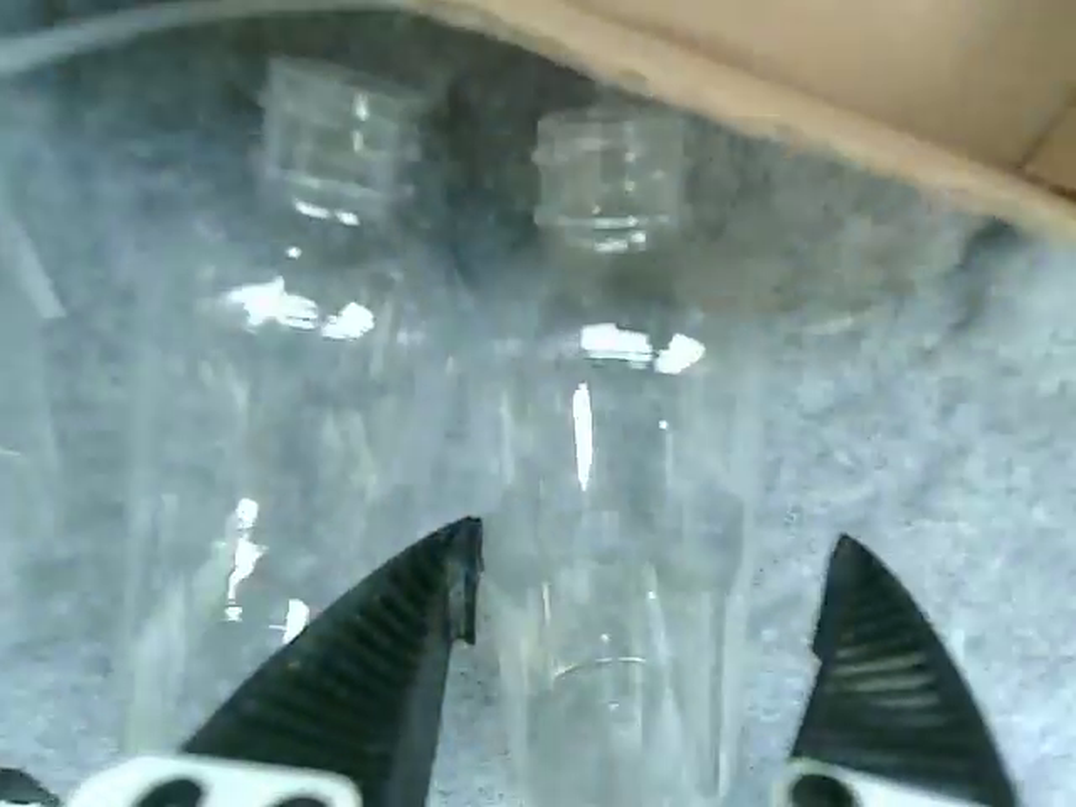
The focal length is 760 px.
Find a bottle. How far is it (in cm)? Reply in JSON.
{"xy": [617, 530], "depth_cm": 14.3}
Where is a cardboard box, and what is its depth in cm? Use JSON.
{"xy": [947, 96], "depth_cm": 10.6}
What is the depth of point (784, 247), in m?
0.118
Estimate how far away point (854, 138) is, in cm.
10.8
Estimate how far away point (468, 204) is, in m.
0.114
